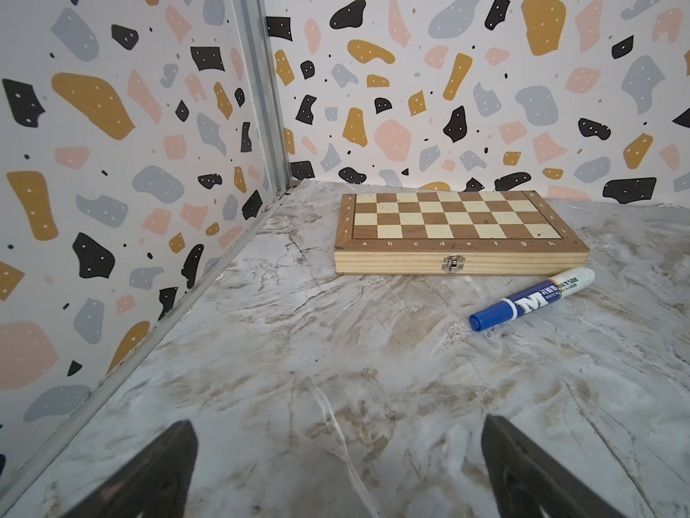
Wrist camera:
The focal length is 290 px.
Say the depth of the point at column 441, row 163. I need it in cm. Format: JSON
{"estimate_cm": 46.1}

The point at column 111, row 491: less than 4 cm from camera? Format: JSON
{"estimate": false}

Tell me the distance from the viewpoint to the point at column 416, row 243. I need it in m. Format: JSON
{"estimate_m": 0.291}

